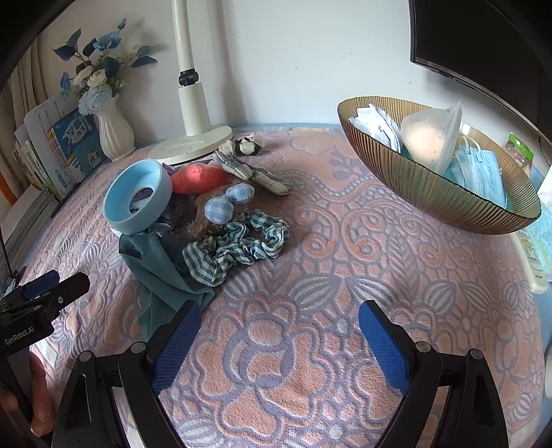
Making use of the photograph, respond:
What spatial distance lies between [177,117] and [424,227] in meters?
0.512

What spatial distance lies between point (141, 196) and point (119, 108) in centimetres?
45.5

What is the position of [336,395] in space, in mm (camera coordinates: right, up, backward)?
(32, -85, -93)

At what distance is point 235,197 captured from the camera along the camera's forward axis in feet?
0.490

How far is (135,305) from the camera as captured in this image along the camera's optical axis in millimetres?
139

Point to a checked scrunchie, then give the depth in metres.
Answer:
[238, 241], 0.161 metres

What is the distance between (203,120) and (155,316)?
0.341 meters

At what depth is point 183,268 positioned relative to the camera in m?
0.147

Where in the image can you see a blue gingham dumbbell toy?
[228, 202]

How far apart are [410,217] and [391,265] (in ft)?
0.214

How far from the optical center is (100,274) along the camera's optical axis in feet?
0.542

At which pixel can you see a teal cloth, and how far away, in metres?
(162, 265), 0.140 metres

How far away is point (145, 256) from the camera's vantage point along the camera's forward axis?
0.141m

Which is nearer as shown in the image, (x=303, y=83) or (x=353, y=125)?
(x=353, y=125)

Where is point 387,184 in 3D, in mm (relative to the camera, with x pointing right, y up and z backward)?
(95, 52, -163)

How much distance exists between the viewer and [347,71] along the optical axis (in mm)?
277

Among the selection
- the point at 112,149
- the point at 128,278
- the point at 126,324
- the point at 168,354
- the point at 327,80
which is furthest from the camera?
the point at 112,149

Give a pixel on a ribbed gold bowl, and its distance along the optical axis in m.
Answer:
(431,196), 0.119 m

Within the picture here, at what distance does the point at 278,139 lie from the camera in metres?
0.293

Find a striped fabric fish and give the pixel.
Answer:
(252, 171)

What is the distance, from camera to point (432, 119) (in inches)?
4.82

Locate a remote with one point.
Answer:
(531,255)

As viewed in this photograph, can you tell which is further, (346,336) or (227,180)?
(227,180)
